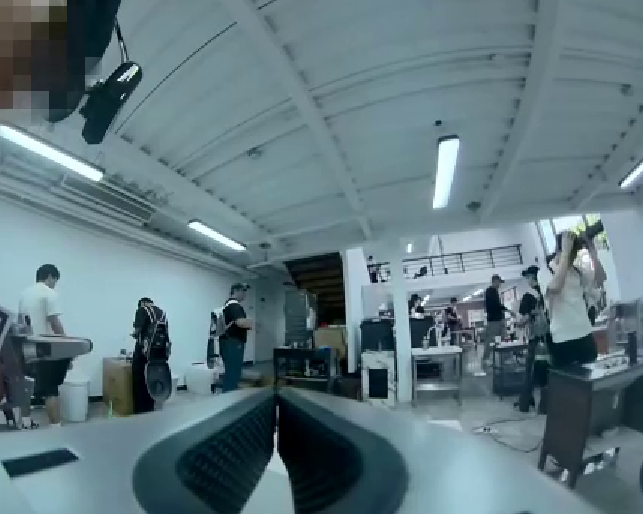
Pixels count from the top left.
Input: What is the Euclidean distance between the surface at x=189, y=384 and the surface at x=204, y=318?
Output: 1.394 meters.
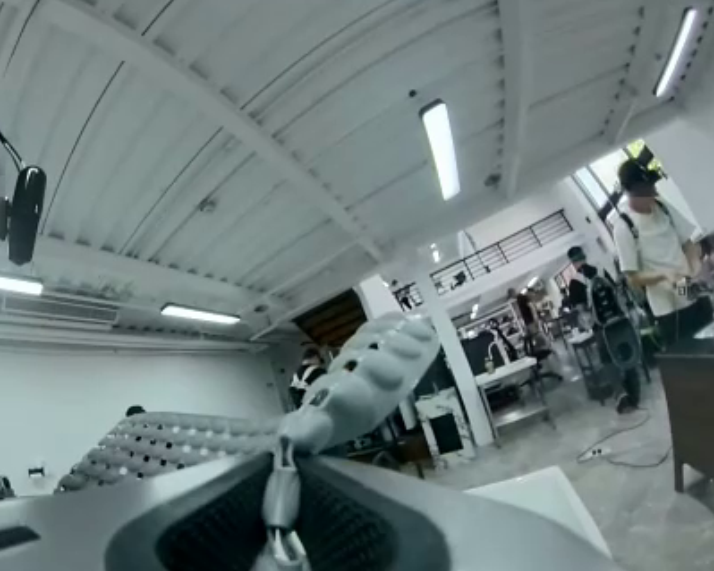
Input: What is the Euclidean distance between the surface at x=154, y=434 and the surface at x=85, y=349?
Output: 4.226 meters.
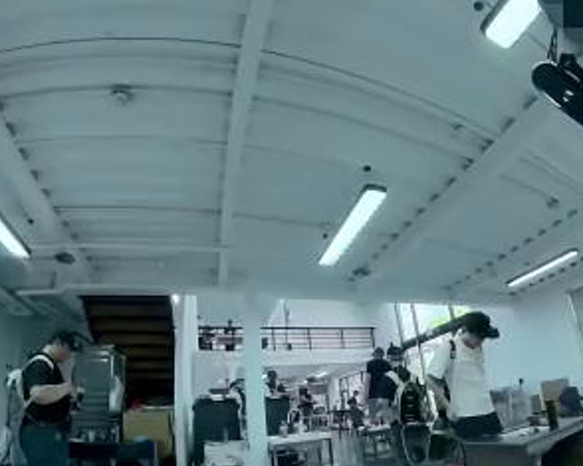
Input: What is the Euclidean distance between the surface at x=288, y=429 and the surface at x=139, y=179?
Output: 3.152 meters.
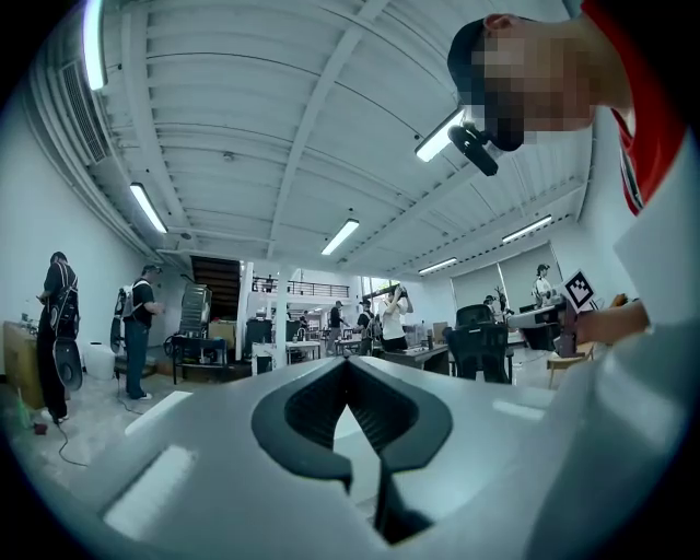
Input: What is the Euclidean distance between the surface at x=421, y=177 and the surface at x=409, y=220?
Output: 0.756 meters.
